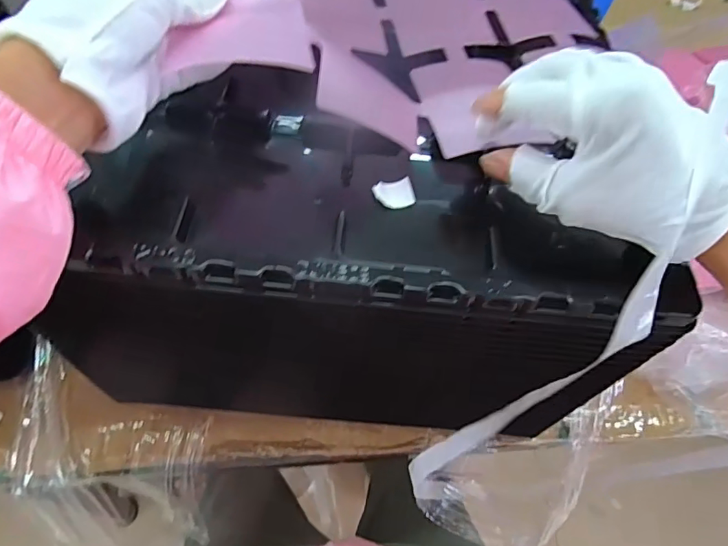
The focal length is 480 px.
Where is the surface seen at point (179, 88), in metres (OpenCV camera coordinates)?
(-0.103, -0.103, 0.268)

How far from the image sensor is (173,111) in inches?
11.67

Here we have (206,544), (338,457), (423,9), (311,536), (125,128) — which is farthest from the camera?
(311,536)

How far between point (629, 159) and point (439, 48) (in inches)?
7.60

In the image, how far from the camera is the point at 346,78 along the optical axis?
30.6 cm

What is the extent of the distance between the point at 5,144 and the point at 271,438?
0.961 feet

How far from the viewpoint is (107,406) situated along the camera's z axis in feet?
1.322

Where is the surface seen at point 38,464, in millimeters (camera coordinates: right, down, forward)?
(-258, 152, 383)

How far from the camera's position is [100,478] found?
0.384 metres

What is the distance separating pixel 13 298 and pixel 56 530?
29.3 centimetres

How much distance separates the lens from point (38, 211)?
188 millimetres

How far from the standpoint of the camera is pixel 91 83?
19.8cm

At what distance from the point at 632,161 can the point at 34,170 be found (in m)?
0.244

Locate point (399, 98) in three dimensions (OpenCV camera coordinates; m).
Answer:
(0.023, -0.113, 0.310)

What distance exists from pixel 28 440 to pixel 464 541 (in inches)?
18.35

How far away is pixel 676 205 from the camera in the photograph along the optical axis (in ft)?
0.657

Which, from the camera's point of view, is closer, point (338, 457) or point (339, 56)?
point (339, 56)

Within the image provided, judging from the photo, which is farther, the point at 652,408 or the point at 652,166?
the point at 652,408

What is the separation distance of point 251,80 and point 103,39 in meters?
0.122

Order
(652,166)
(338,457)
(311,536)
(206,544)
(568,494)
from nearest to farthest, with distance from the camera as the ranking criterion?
1. (652,166)
2. (338,457)
3. (568,494)
4. (206,544)
5. (311,536)

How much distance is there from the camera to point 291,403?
0.419 m

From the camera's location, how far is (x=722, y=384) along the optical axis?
1.372 ft

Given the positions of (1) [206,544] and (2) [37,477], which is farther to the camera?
(1) [206,544]
